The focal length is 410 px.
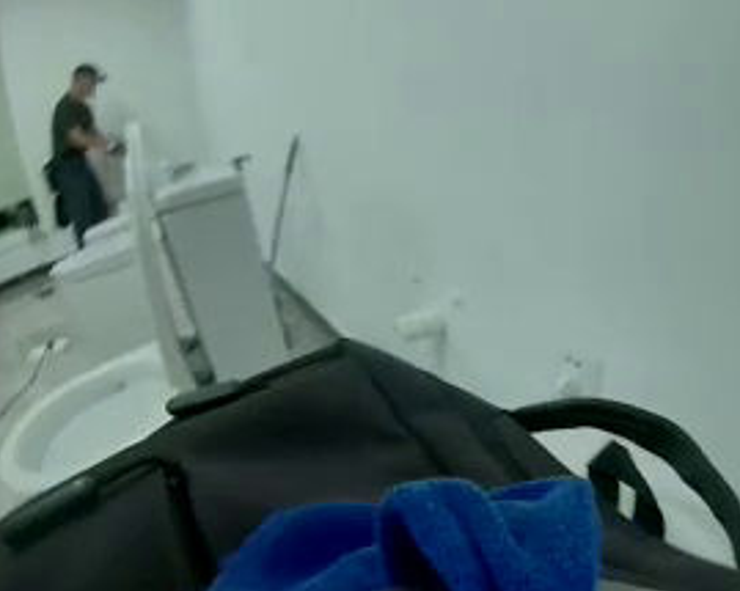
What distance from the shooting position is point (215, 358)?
26.26 inches

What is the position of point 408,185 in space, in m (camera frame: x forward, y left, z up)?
(0.789, -0.066, 0.207)

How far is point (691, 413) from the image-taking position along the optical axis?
0.352 metres

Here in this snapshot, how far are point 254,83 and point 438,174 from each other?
122.0 cm

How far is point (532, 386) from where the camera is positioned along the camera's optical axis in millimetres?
588

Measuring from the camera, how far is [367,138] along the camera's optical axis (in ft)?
2.930

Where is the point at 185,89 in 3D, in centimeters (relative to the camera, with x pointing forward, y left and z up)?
(340.9, 156.1, 167.6)

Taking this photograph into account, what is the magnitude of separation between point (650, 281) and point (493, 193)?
27.2cm

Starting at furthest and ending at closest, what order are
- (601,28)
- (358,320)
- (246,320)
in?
(358,320) → (246,320) → (601,28)

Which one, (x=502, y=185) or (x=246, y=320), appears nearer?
(x=502, y=185)

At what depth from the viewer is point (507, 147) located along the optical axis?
536 mm

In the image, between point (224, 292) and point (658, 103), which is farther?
point (224, 292)

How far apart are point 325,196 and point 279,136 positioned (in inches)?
16.52

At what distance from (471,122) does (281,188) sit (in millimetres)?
990

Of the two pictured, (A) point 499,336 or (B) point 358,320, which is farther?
(B) point 358,320

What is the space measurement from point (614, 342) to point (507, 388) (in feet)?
0.794

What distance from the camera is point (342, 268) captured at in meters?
1.147

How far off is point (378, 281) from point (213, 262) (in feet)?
1.411

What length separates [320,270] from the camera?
1305 mm

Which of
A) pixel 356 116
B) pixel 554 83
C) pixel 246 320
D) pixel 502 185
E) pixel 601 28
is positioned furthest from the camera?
pixel 356 116

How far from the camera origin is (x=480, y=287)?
660mm

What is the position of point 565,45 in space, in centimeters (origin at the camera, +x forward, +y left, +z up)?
(40.7, -19.7, 29.2)

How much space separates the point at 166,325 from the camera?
615 millimetres
